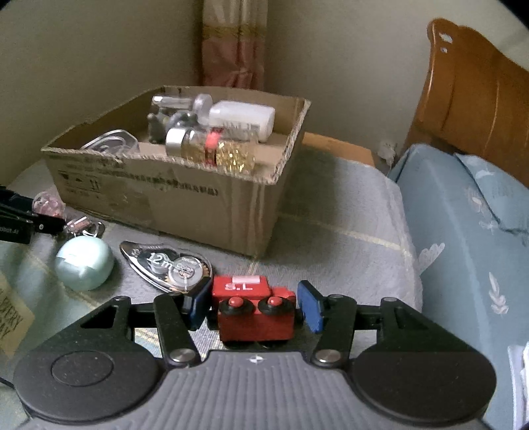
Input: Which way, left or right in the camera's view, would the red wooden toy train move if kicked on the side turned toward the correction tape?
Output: right
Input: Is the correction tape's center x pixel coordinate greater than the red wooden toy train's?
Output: no
